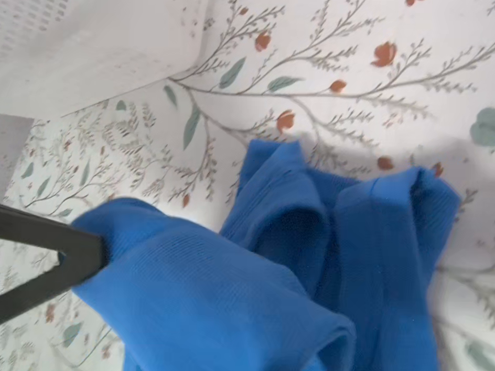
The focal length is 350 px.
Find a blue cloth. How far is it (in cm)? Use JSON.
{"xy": [250, 316], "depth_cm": 10.7}
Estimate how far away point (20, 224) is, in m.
0.139
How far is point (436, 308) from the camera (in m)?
0.166
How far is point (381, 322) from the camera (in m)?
0.165
